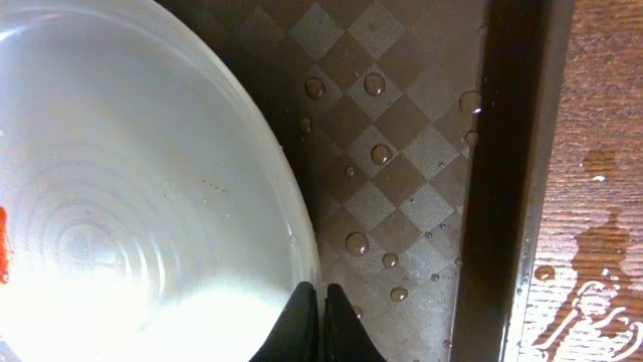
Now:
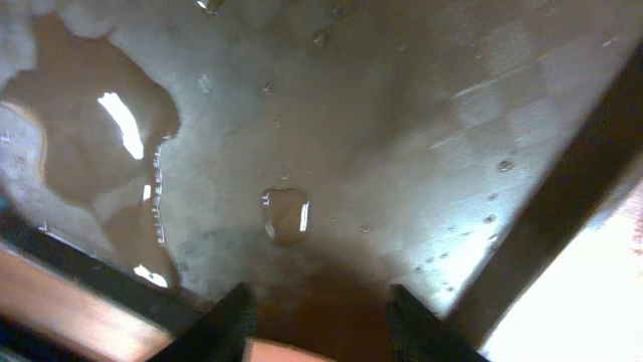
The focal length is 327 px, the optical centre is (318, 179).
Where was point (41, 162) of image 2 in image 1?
out of view
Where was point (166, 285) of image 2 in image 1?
out of view
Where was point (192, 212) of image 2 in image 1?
out of view
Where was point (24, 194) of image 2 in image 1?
out of view
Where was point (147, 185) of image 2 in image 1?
out of view
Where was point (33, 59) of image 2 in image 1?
out of view
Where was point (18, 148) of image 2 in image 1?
out of view
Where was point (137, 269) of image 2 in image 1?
out of view
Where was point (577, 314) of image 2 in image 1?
out of view
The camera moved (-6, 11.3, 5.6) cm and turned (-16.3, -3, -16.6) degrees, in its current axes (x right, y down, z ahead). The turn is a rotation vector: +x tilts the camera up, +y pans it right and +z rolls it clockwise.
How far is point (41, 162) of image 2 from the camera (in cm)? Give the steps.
Match in image 1: out of view, so can't triangulate
Depth ~ 18.4 cm
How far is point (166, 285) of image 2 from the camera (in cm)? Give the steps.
Match in image 1: out of view, so can't triangulate
Depth ~ 19.3 cm
